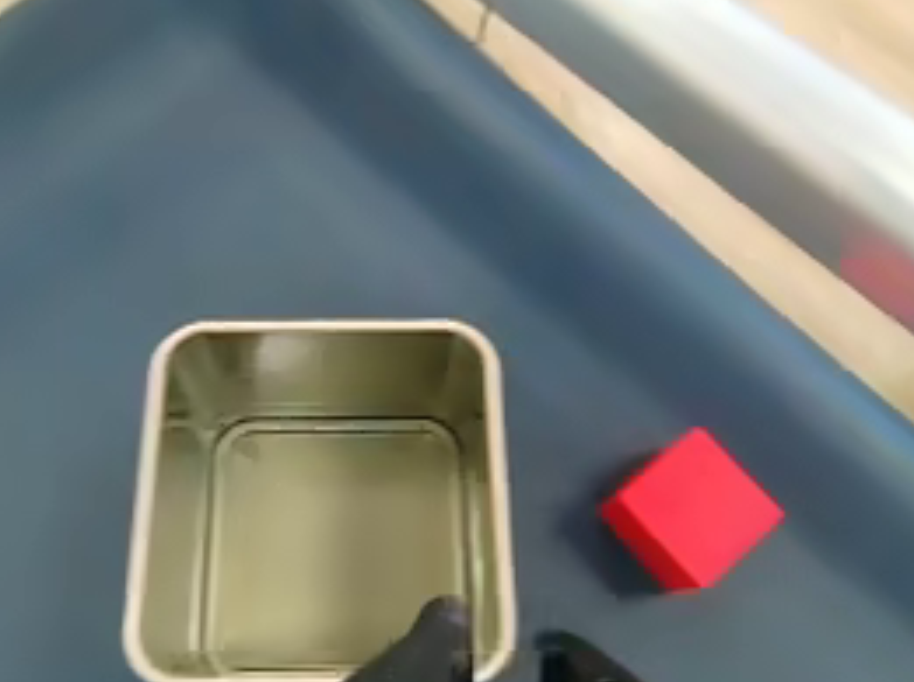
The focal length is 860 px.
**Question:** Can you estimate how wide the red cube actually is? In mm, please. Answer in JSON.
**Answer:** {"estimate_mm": 34}

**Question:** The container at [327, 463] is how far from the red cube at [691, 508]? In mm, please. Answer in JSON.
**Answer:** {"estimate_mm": 92}

